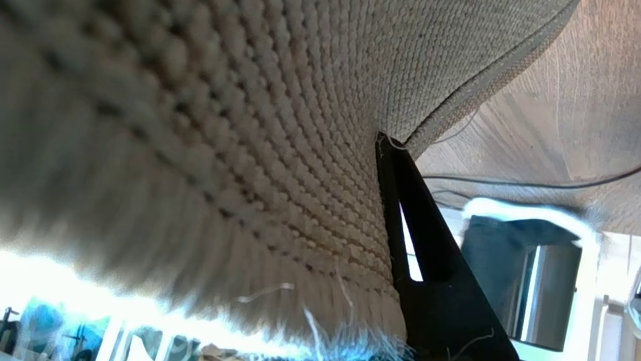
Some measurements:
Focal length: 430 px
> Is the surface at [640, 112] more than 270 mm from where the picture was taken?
Yes
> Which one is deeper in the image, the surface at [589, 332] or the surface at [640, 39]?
The surface at [589, 332]
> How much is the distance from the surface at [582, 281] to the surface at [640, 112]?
742 mm
